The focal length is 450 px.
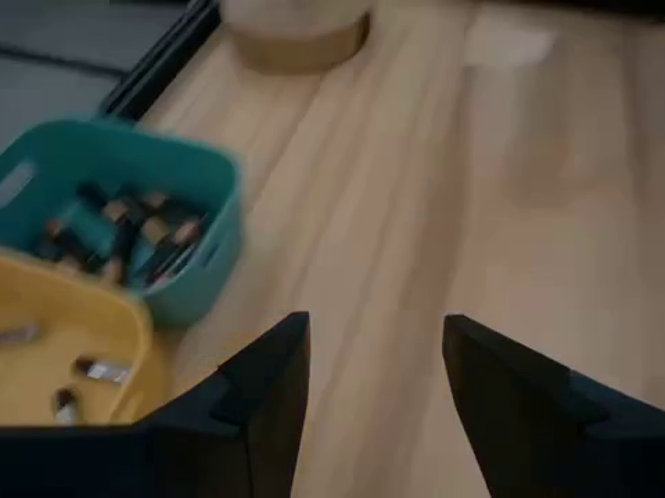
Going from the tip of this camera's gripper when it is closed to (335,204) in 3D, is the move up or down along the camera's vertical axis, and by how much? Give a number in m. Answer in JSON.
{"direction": "up", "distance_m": 0.051}

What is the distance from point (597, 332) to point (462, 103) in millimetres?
207

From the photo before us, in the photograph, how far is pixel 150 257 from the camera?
0.284 metres

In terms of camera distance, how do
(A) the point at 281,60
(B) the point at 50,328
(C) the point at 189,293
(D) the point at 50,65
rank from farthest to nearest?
(D) the point at 50,65 → (A) the point at 281,60 → (B) the point at 50,328 → (C) the point at 189,293

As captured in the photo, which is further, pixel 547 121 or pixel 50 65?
pixel 50 65

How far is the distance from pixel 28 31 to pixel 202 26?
2156 mm

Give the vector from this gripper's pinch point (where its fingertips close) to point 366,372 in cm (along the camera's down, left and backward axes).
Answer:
(4.8, -0.8, -13.6)

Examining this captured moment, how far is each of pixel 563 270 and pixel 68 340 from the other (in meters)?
0.299

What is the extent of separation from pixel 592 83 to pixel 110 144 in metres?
0.378

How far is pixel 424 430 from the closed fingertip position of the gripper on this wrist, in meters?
0.143

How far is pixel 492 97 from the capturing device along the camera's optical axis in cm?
36.9

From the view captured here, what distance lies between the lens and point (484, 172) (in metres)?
0.323

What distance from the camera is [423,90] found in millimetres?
377

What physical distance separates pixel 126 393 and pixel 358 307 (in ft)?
0.433

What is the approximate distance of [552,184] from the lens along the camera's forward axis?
1.029 ft

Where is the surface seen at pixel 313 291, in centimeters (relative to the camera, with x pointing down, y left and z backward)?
(2.6, 1.1, -27.6)

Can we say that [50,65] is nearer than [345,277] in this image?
No

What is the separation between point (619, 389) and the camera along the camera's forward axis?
0.234 metres

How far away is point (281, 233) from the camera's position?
0.302 m

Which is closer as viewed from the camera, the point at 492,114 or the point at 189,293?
the point at 189,293

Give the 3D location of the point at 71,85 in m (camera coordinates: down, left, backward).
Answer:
(-0.651, 1.036, -1.774)

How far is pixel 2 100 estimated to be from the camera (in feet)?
5.707

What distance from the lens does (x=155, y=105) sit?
1.258 ft

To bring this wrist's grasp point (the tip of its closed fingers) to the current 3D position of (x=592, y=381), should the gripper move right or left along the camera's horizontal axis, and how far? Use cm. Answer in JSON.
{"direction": "right", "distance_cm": 3.0}

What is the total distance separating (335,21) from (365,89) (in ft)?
0.212

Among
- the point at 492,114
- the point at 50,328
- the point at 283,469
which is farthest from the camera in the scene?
the point at 492,114

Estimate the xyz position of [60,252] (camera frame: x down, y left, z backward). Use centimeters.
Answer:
(0.2, 17.3, -28.4)
